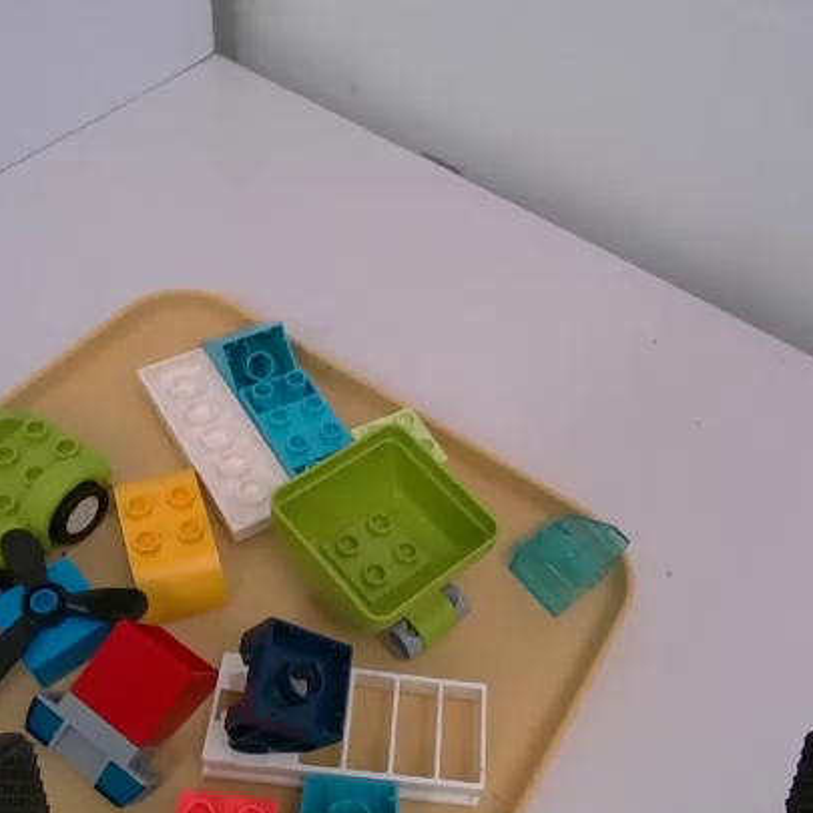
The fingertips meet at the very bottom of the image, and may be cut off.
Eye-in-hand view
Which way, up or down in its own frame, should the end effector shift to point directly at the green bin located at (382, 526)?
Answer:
down
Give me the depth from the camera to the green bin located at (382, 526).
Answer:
12.3 inches
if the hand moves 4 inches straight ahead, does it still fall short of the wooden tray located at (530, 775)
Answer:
yes
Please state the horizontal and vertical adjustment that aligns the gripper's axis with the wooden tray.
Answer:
right by 1.6 inches and down by 5.9 inches
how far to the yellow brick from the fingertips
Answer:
8.7 inches
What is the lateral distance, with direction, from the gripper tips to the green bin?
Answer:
left by 0.6 inches
